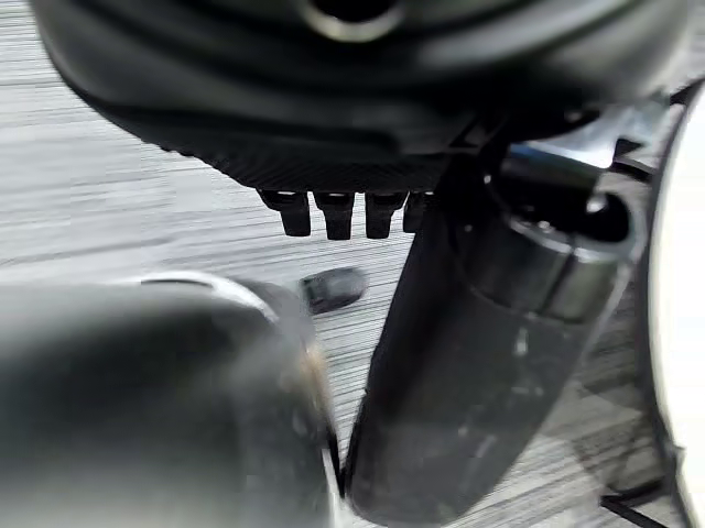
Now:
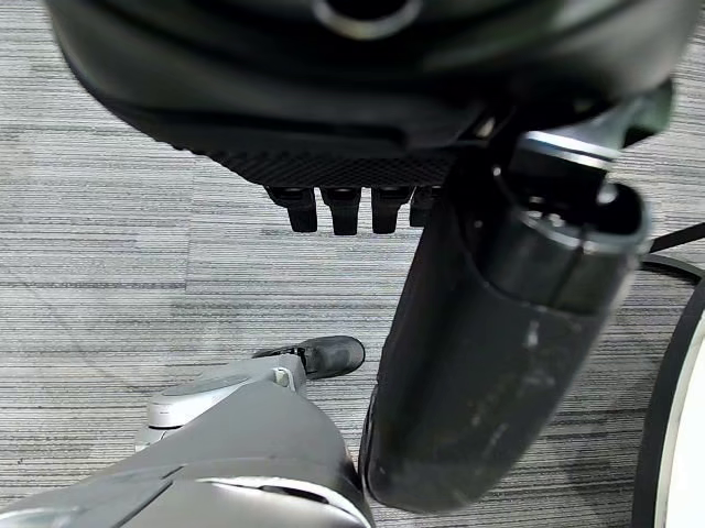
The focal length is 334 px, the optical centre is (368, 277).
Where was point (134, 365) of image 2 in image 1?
hidden
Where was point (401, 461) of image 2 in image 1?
on the gripper
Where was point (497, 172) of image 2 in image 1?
on the gripper
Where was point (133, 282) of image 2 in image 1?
[148, 236]
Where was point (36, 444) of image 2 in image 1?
hidden
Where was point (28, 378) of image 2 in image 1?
hidden
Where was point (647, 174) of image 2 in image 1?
hidden
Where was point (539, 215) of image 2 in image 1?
on the gripper
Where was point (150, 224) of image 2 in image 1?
[152, 176]
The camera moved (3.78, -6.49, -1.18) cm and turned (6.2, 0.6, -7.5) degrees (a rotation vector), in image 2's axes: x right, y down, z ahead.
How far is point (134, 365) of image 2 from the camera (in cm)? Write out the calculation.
In image 1: hidden, so can't triangulate
Estimated depth ≈ 56.8 cm
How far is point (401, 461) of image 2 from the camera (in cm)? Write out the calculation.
In image 1: it moves with the camera, so can't triangulate
Estimated depth ≈ 7.5 cm
